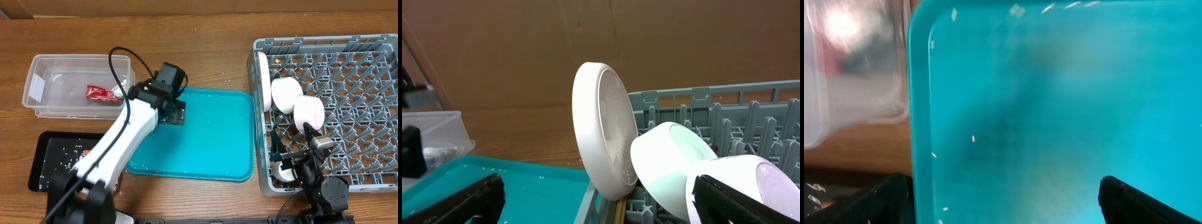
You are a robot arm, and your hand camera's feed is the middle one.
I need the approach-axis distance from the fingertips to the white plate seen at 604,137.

approx. 97mm

